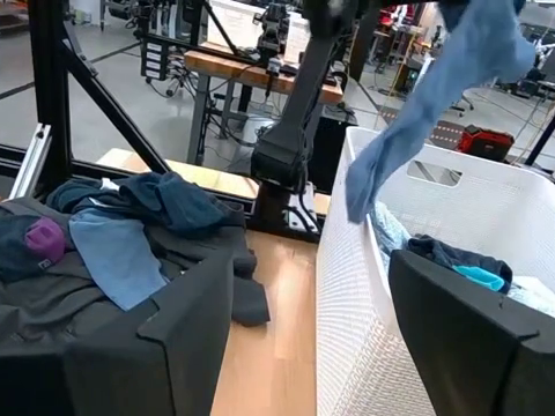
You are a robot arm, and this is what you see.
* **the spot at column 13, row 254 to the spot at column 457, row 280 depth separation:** 0.33 m
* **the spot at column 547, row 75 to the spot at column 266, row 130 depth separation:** 3.23 m
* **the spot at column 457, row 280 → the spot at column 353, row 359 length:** 0.24 m
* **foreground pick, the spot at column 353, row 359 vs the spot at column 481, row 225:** The spot at column 353, row 359
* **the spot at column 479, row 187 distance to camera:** 0.56 m
